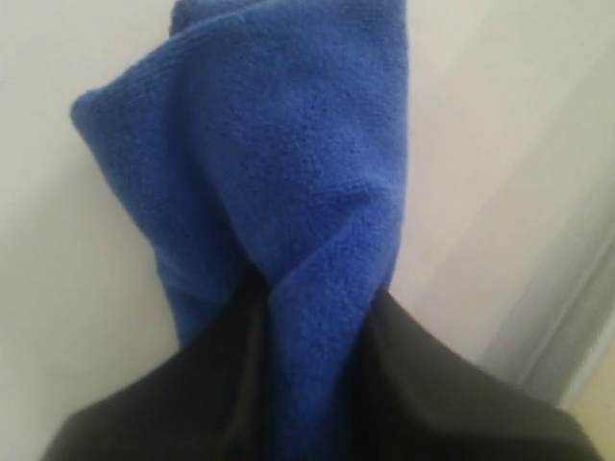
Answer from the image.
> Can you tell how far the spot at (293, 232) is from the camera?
10.2 centimetres, roughly.
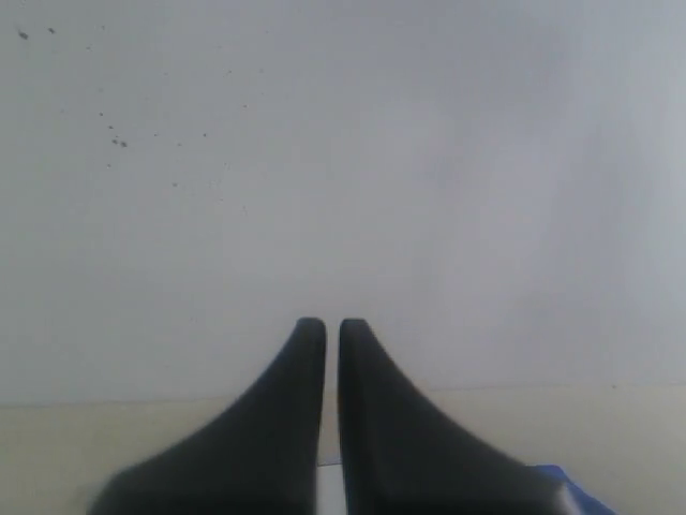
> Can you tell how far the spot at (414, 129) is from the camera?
69.9 centimetres, roughly.
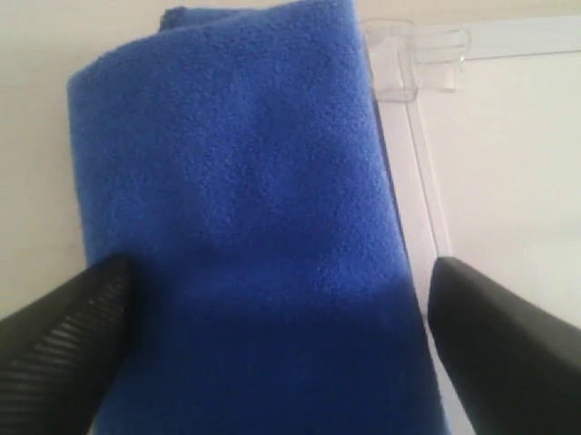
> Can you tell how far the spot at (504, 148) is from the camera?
16.0 centimetres, roughly.
